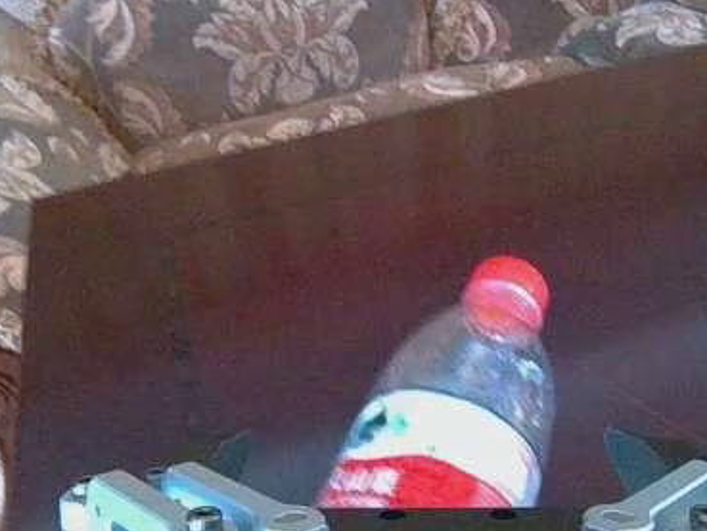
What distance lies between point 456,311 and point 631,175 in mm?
198

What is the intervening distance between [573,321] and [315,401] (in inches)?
4.77

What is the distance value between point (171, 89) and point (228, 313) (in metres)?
1.012

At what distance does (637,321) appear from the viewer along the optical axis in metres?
0.332

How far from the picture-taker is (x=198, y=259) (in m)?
0.403

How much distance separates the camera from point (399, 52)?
1.417 metres

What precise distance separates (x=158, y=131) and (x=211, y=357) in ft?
3.449

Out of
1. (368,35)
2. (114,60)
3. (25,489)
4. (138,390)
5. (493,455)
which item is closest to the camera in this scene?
(493,455)

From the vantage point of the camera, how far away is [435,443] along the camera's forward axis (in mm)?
221

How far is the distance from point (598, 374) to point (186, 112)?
3.703 feet

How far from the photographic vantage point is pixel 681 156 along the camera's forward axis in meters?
0.426

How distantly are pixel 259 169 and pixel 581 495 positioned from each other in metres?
0.277

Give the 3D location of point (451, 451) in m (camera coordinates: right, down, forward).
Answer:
(0.029, 0.054, 0.219)

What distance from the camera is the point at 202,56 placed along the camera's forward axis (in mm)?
1295

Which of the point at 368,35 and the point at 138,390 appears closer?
the point at 138,390

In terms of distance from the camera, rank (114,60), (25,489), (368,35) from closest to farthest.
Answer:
1. (25,489)
2. (114,60)
3. (368,35)

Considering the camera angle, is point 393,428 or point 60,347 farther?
point 60,347

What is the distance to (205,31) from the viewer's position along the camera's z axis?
1.293 meters

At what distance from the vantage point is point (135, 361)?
352 mm

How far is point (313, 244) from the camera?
15.81 inches

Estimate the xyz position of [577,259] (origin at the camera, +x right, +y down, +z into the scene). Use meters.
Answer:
(0.111, -0.003, 0.368)

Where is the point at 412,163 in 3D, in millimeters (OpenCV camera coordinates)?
(36, -60, 449)

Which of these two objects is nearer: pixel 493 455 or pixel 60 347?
pixel 493 455
